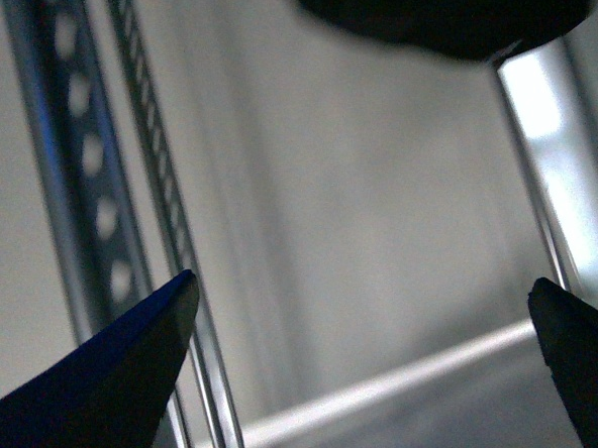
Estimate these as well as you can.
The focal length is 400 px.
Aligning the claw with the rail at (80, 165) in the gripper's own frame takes 19.2 cm left and 5.4 cm down.
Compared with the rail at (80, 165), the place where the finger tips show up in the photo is lower.
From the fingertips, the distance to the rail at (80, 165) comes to 28.1 cm.
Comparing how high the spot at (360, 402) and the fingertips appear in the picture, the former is lower.
